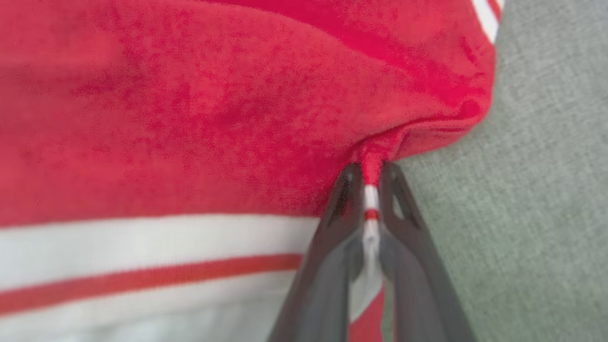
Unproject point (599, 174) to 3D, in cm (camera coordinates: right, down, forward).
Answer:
(9.5, 0.1, 10.0)

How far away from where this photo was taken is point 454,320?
5.8 cm

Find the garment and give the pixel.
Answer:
(156, 99)

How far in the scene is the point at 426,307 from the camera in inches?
2.42

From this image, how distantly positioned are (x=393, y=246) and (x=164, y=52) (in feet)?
0.244

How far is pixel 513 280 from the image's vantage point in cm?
10.3

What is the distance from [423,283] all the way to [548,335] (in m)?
0.074

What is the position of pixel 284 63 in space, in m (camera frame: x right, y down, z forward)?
(-0.005, -0.029, 0.096)

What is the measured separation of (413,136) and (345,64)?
0.093 ft

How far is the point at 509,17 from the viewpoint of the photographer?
3.94 inches

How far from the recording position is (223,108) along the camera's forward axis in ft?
0.328

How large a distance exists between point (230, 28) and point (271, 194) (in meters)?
0.045

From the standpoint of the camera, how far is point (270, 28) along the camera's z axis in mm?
96

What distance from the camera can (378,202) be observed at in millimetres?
88

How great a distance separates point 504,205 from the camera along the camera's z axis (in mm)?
102
